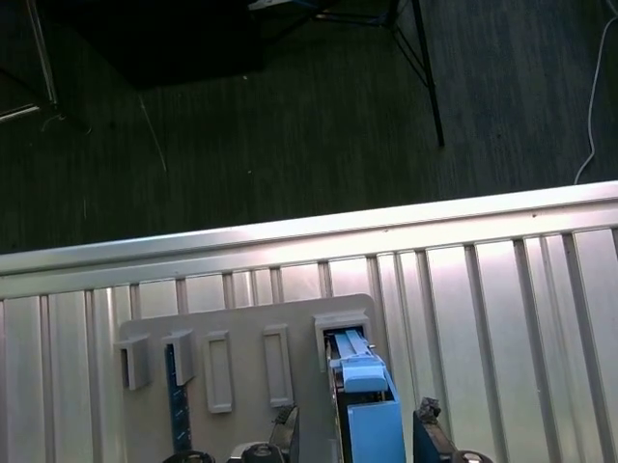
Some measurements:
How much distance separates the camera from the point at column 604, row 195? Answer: 0.304 meters.
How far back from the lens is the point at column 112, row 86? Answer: 1.140 meters.
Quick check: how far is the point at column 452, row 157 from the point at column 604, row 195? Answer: 0.796 meters.
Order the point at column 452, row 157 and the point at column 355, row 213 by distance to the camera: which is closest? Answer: The point at column 355, row 213.
